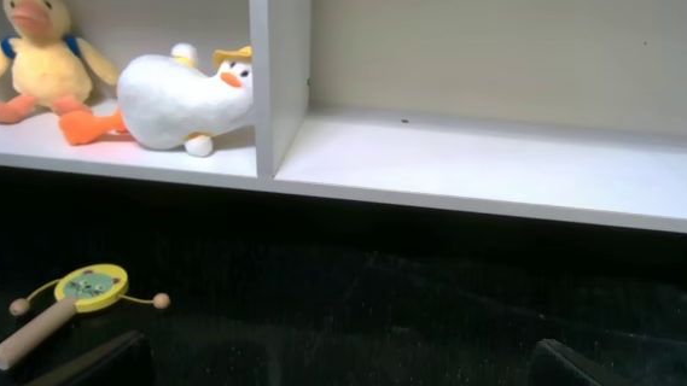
How much more forward travel do the fingers need to be level with the rattle?
(a) 16.5 centimeters
(b) 9.2 centimeters
(c) 5.1 centimeters
-> (a) 16.5 centimeters
Fingertip proximity: the yellow plush duck located at (46, 54) or the white goose plush?
(a) the white goose plush
(b) the yellow plush duck
-> (a) the white goose plush
Quick one: fingertip distance to the wooden handle?
(a) 76.5 centimeters
(b) 15.6 centimeters
(c) 45.1 centimeters
(d) 26.5 centimeters
-> (d) 26.5 centimeters
